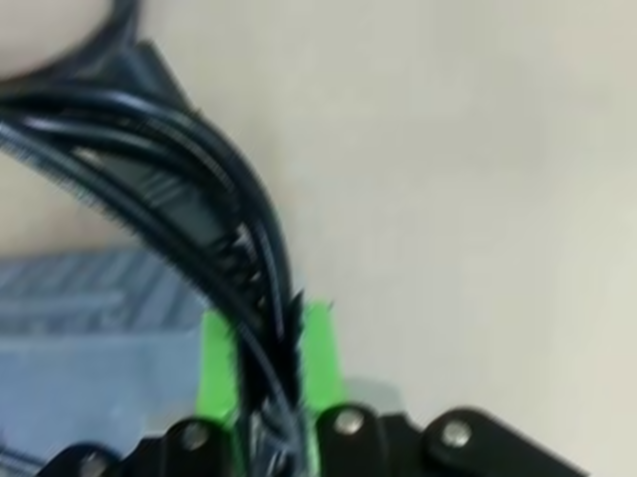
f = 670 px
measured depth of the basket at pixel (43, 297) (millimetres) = 297
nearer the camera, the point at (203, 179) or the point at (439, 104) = point at (203, 179)
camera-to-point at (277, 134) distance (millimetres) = 346
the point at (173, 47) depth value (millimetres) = 328
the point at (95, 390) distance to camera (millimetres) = 403
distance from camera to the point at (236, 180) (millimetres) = 140
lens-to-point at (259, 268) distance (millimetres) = 148
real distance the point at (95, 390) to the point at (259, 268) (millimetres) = 298
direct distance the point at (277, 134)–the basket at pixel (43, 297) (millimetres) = 144
